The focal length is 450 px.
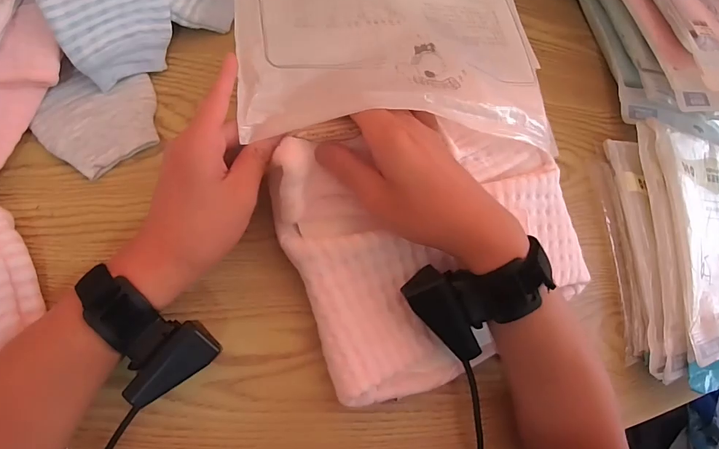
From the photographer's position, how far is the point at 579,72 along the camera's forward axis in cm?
49.0

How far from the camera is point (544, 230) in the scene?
0.363 m

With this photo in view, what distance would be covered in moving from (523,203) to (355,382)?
0.655 feet

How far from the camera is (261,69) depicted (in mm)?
303

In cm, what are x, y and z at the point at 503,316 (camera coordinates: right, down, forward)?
(9.7, 6.1, 28.4)

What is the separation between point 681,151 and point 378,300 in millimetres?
421

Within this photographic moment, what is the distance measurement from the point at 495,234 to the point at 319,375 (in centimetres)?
15.8

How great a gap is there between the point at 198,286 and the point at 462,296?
185mm

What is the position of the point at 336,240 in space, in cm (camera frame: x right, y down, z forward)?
(-1.6, 1.1, 30.9)

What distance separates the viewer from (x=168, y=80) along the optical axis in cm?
34.6

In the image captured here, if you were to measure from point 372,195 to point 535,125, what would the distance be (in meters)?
0.178

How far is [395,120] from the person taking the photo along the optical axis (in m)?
0.283

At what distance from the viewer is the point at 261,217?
332 mm

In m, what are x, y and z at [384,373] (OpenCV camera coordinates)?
(0.019, 0.104, 0.301)

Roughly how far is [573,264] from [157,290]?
0.332 meters

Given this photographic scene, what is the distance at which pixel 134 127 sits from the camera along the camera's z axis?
0.316 meters

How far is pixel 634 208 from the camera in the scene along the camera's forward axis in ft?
1.354

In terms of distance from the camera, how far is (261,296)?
1.040ft
